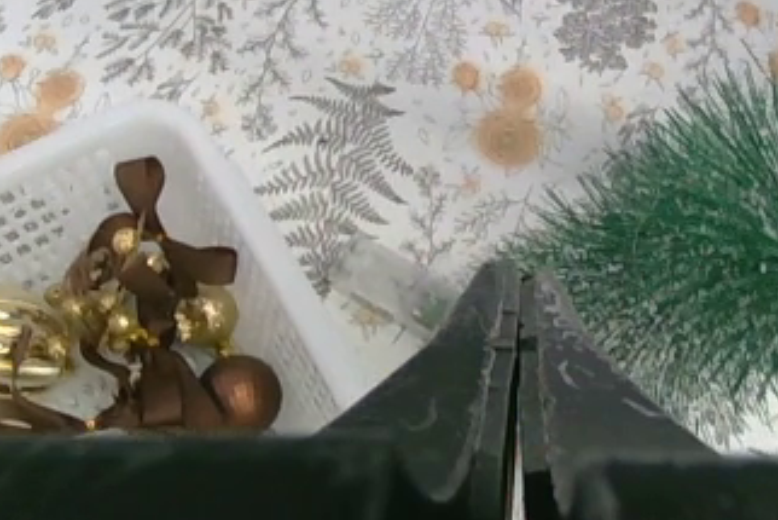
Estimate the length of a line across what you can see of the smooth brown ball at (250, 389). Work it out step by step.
Real size ≈ 3.2 cm
Opposite edges: (221, 407), (275, 375)
Size in the image = √((275 − 221)² + (407 − 375)²) = 63 px
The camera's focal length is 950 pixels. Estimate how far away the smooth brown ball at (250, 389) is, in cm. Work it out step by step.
Depth = focal length × real size ÷ size in the image = 950 × 3.2 ÷ 63 = 48.3 cm
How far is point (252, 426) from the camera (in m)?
0.504
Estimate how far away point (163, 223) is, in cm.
53.2
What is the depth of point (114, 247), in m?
0.489
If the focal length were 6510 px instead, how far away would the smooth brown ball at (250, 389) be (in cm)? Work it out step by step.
Depth = focal length × real size ÷ size in the image = 6510 × 3.2 ÷ 63 = 330.7 cm
